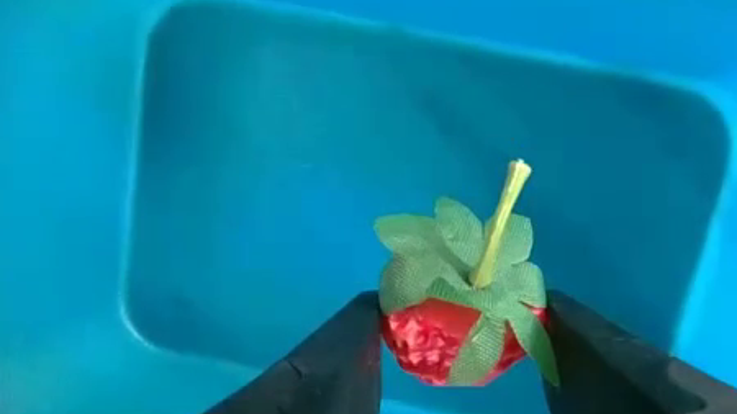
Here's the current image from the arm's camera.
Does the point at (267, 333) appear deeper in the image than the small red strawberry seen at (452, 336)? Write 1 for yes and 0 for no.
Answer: 1
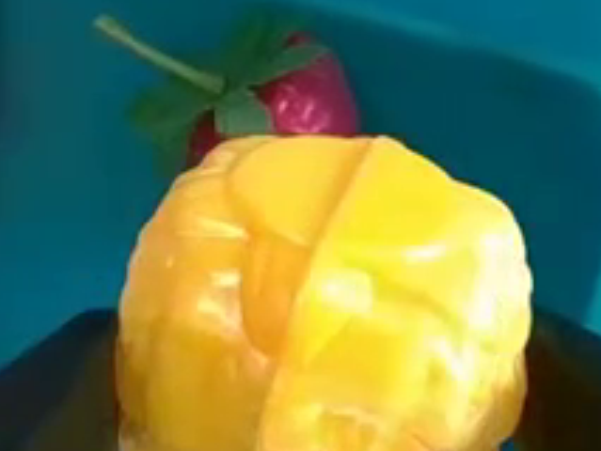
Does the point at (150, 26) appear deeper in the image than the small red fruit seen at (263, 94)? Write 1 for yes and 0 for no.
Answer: 1
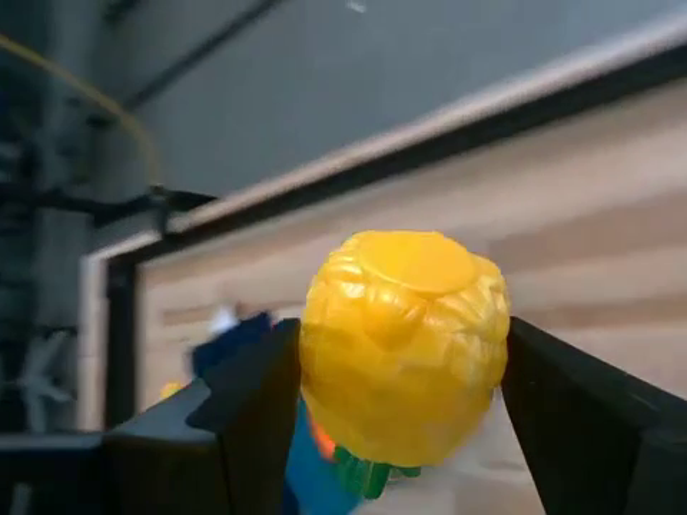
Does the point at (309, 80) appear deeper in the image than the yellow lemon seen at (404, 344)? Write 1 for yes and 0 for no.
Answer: 1
